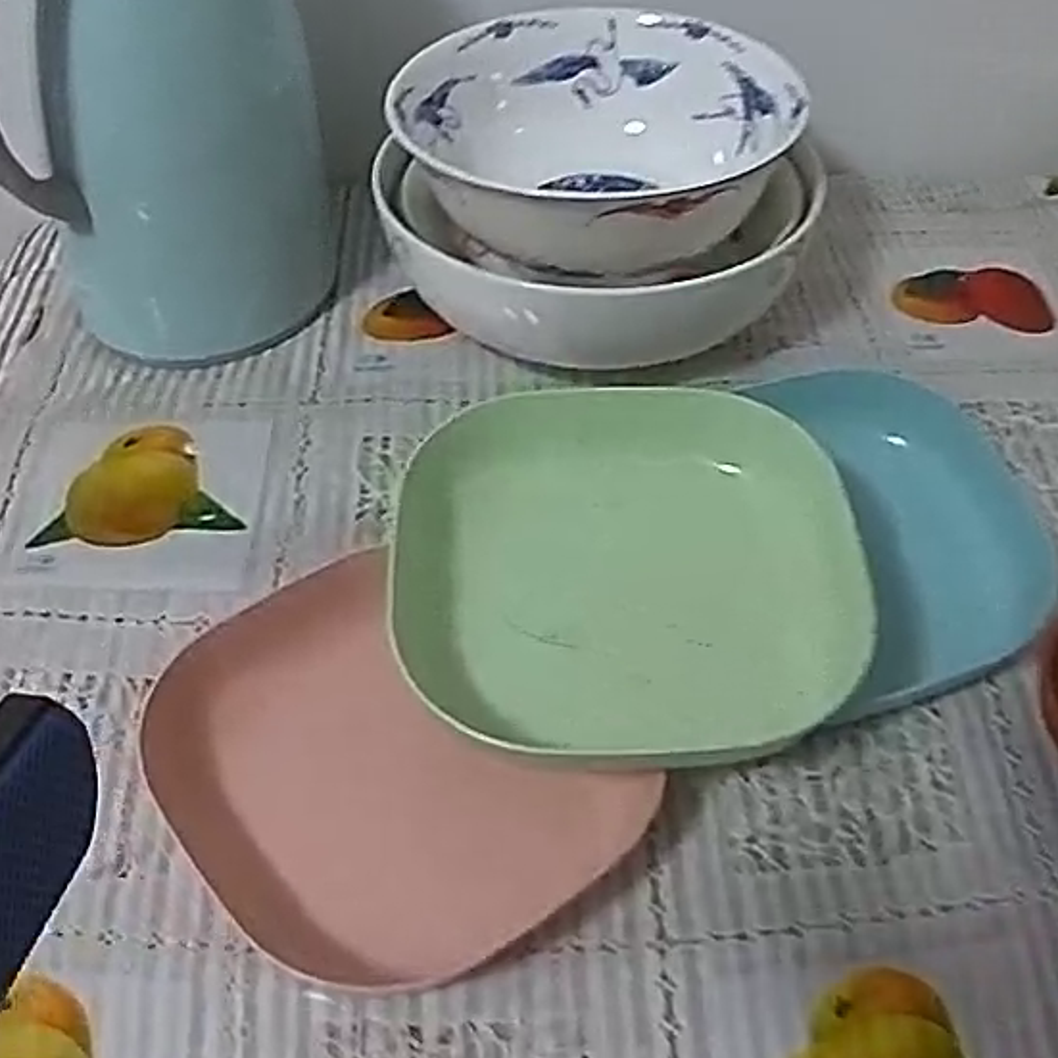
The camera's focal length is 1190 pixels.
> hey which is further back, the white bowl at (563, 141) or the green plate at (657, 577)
the white bowl
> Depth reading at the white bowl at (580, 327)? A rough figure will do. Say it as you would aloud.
four hundred fifty-one millimetres
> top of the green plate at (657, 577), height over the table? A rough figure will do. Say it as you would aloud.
fifty-four millimetres
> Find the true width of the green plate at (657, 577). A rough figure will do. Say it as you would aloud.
one hundred forty-five millimetres
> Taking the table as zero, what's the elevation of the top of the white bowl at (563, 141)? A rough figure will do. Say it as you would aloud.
ninety-eight millimetres
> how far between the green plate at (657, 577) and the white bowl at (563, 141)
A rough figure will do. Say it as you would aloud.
two hundred sixty-three millimetres
